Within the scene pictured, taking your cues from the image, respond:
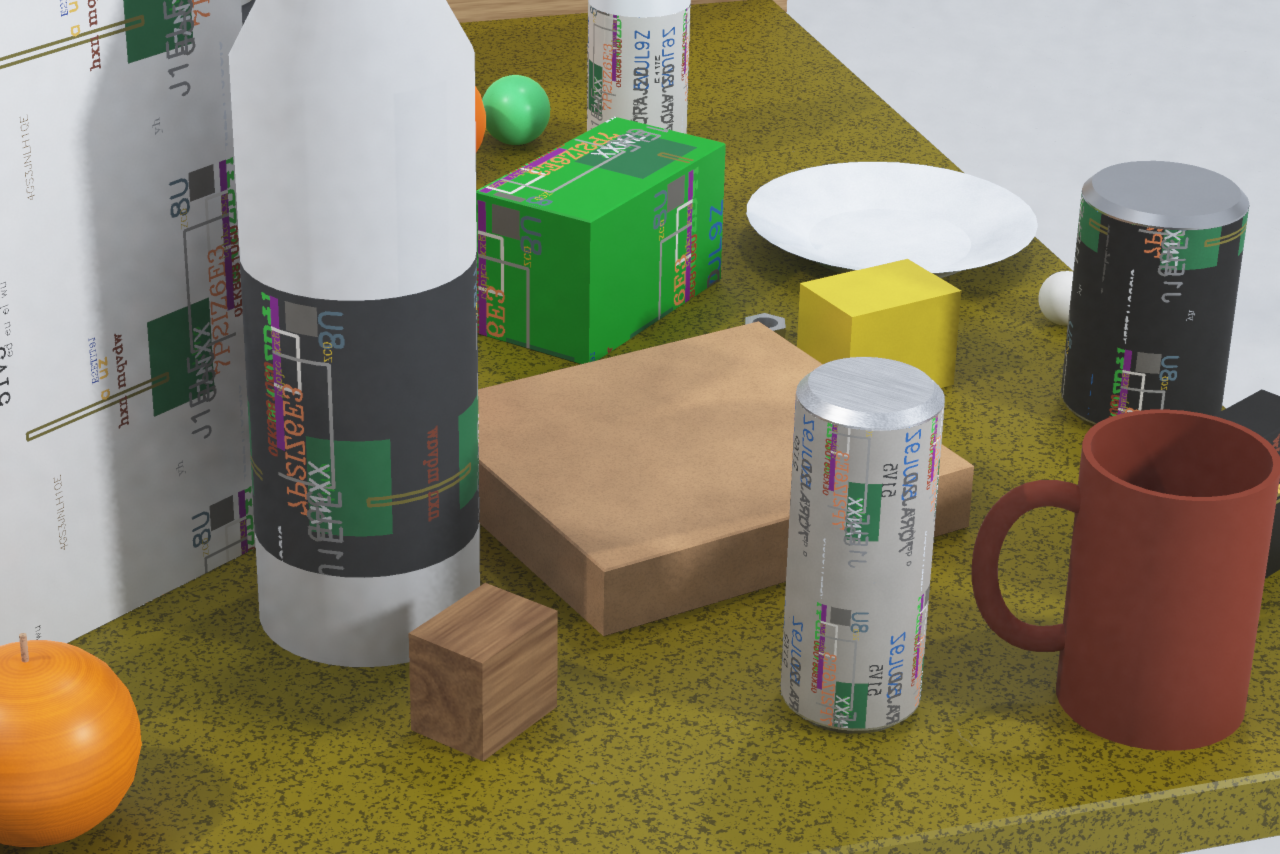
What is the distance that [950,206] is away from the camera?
4.639ft

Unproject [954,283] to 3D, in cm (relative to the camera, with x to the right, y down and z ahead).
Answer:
(16.1, -7.4, 134.4)

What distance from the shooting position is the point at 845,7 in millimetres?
4510

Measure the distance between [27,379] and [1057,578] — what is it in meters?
0.422

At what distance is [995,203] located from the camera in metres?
1.403

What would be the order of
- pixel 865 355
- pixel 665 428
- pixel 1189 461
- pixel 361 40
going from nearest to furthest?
pixel 361 40 → pixel 1189 461 → pixel 665 428 → pixel 865 355

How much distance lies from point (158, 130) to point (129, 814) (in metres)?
0.252

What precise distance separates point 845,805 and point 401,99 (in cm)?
29.5

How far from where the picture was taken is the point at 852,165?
1440 millimetres

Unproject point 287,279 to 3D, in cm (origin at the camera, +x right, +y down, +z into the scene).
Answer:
(-12.7, -5.3, 94.1)

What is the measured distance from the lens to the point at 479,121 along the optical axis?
143.9 cm

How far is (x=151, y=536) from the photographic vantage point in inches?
40.84

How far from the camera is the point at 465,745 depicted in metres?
0.957

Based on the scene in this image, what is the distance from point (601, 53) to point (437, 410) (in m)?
0.504

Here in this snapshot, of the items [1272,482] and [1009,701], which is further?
[1009,701]

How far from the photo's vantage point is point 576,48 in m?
1.659

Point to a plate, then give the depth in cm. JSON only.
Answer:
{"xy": [891, 217], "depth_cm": 141.1}

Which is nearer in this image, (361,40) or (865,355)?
(361,40)

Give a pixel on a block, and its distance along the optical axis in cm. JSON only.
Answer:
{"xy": [883, 318], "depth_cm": 119.9}
